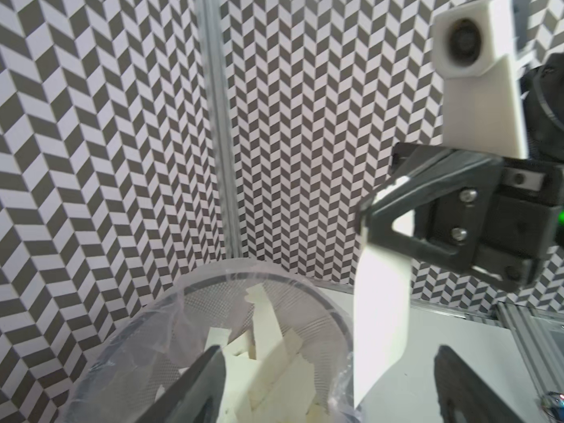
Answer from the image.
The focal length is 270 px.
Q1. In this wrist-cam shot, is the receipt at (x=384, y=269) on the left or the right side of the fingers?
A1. I'd say right.

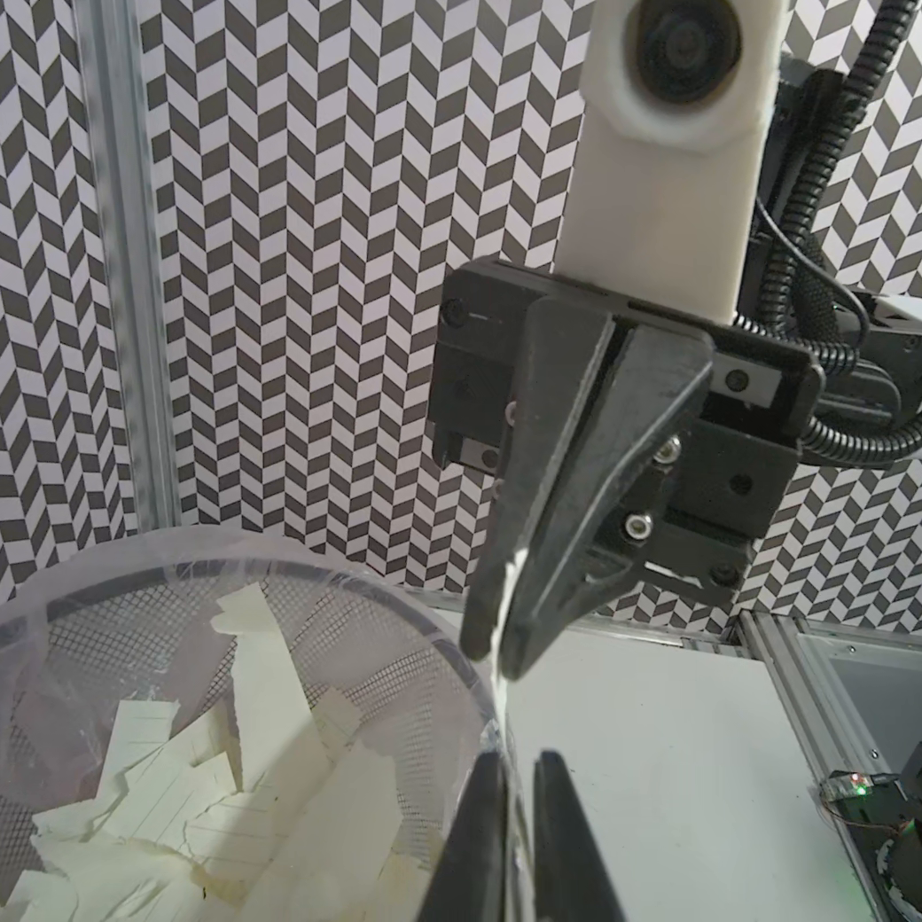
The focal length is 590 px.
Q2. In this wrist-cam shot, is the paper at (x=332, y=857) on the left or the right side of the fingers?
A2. I'd say left.

